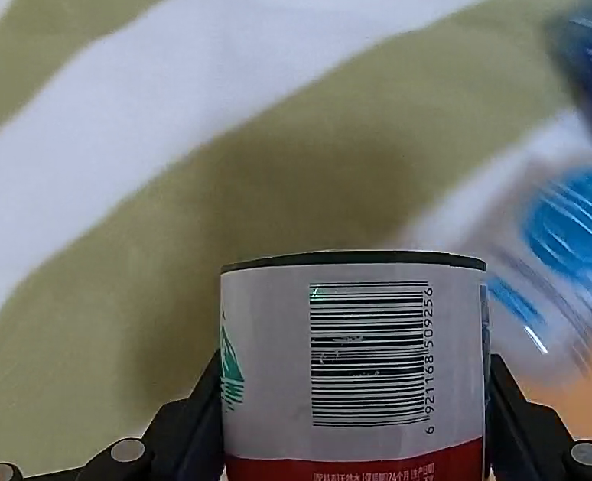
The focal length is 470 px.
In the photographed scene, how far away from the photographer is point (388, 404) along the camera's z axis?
0.073 m

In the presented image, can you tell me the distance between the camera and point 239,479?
84mm

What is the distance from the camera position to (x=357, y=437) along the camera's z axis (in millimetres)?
72

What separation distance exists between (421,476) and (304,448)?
0.021 metres

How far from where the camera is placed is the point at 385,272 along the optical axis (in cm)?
7.9

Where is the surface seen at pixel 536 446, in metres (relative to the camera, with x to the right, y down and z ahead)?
(0.043, 0.037, 0.072)

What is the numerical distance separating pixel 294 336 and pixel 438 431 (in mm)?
30

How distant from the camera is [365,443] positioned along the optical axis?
2.83 inches

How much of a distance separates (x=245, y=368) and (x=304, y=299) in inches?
0.70

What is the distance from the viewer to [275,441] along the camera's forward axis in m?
0.077

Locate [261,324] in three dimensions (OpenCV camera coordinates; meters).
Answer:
(-0.006, 0.015, 0.084)

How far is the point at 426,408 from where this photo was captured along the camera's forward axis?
74 millimetres

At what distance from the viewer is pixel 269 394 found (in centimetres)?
7.9

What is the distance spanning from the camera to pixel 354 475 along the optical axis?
0.071 m

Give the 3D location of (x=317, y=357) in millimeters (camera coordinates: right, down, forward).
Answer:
(3, 19, 77)
